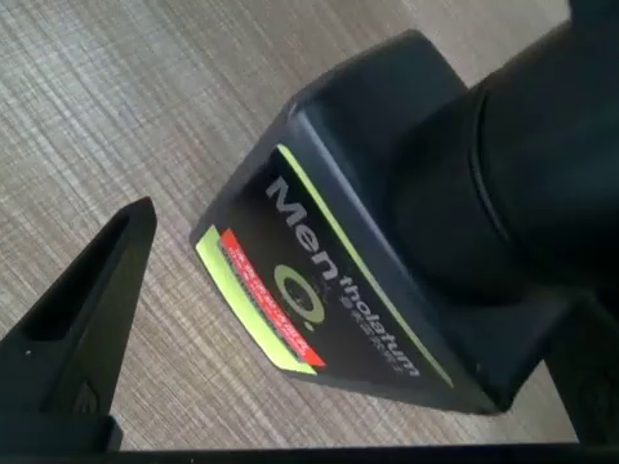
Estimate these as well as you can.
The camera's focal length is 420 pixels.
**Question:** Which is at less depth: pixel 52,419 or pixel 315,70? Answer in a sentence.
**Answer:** For pixel 52,419 versus pixel 315,70, closer to the camera is pixel 52,419.

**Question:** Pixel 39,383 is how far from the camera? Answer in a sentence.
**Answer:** From where the picture was taken, pixel 39,383 is about 62 mm away.

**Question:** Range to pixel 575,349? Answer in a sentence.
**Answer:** Pixel 575,349 is at a depth of 87 mm.

